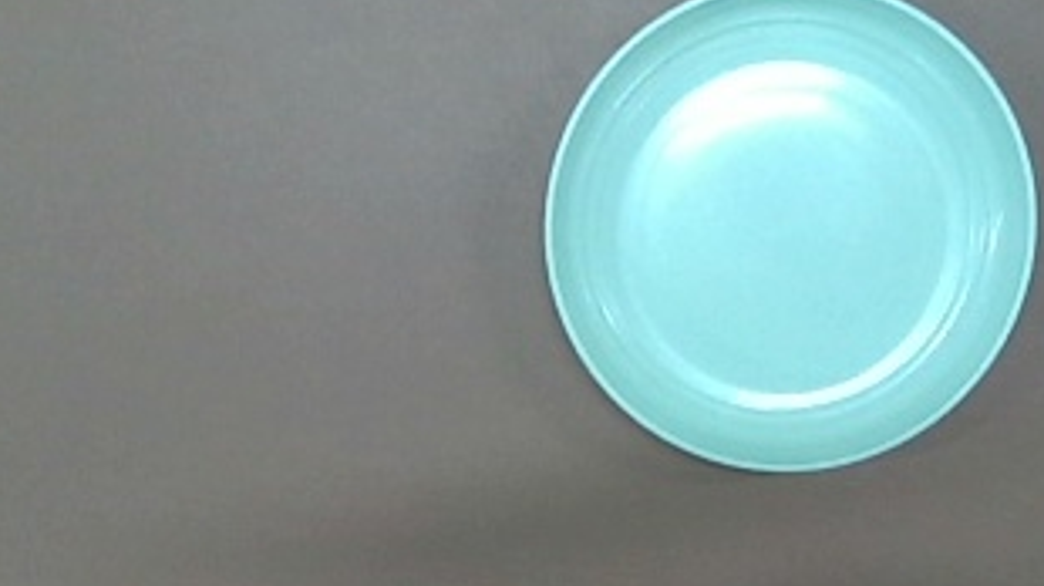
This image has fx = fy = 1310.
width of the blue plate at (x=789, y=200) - 8 inches
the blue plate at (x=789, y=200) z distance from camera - 21 inches
